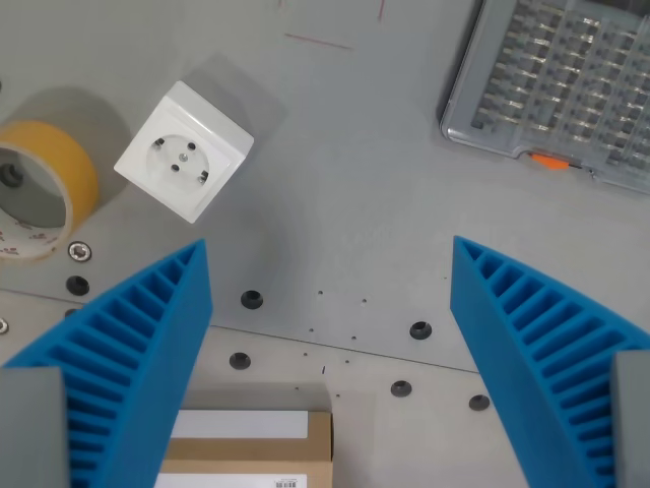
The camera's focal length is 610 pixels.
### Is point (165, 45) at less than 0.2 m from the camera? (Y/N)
N

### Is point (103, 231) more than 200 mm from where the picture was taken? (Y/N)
Y

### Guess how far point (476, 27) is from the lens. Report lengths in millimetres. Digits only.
396

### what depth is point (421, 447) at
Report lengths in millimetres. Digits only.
557

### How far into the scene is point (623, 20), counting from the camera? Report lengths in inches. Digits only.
15.2

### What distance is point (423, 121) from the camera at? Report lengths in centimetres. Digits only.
43.0

